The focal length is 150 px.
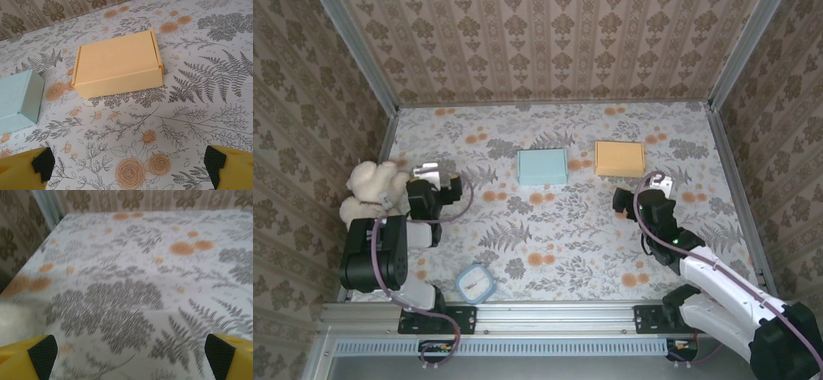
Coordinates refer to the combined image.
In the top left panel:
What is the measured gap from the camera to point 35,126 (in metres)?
0.281

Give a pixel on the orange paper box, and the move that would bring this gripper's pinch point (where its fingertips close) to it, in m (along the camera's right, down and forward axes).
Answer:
(117, 65), offset (-0.018, -0.085, 0.165)

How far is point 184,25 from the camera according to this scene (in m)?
0.339

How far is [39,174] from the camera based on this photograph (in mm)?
79

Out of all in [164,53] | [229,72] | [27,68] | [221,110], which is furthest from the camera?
[27,68]

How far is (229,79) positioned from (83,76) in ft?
0.784

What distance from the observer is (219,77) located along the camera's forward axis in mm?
251

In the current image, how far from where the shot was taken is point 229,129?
0.675 feet

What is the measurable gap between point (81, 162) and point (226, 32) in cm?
35.3

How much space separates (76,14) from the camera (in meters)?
0.494

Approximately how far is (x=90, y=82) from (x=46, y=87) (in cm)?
13.5

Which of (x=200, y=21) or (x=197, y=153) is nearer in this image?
(x=197, y=153)

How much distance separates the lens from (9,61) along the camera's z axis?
1.368ft

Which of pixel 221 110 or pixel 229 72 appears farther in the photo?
pixel 229 72

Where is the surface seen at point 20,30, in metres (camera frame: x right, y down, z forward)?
(-0.360, -0.215, 0.512)

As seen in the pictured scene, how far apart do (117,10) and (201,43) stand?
259 millimetres

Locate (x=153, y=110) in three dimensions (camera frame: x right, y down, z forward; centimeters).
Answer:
(4.1, 2.6, 24.6)

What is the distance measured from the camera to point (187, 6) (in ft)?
1.228
